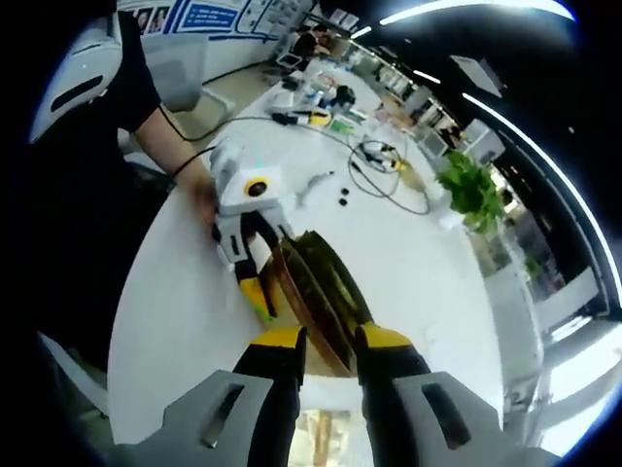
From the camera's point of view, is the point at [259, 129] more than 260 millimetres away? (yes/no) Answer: Yes.
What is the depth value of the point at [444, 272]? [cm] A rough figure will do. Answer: About 60 centimetres.
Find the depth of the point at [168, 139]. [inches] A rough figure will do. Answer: About 10 inches.
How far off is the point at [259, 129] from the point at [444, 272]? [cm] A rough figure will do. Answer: About 72 centimetres.
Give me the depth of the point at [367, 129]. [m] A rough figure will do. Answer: About 0.99 metres.
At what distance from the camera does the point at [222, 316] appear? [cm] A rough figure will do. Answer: About 23 centimetres.
